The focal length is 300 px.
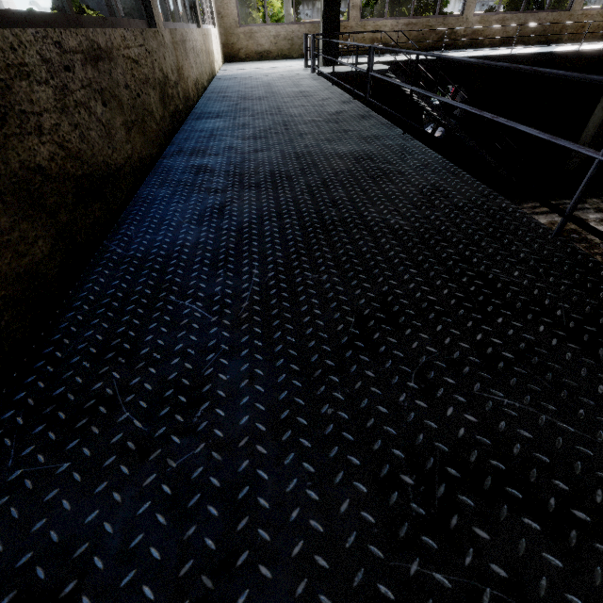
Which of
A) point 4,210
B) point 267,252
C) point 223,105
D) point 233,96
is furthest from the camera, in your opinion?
point 233,96

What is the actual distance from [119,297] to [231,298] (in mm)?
518

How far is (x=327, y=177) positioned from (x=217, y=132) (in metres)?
1.93

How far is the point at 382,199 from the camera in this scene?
2025mm

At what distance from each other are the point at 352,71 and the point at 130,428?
30.3 feet

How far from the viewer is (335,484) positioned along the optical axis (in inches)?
30.7

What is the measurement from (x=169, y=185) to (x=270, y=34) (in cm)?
1139

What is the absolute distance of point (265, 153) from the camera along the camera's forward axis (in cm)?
286

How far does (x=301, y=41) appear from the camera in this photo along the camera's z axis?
1050 centimetres

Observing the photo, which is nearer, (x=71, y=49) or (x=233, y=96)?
(x=71, y=49)

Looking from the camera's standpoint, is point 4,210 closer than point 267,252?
Yes

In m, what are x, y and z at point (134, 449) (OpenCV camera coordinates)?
(-0.48, 0.43, 0.86)

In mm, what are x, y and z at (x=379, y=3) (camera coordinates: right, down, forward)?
(5519, -21172, 21406)

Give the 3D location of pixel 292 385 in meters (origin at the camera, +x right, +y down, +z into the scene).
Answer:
(-0.03, 0.28, 1.00)

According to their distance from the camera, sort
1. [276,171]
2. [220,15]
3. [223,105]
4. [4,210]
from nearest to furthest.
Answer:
[4,210] → [276,171] → [223,105] → [220,15]

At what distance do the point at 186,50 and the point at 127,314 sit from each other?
5164 mm

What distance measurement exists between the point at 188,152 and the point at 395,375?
2.97 m

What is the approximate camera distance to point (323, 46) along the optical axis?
27.2 feet

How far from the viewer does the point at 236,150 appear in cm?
296

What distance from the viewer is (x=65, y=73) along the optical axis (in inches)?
61.7

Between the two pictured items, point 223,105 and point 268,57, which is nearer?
point 223,105

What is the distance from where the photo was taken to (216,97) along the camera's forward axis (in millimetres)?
5309

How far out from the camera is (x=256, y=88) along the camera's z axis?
5.96 metres
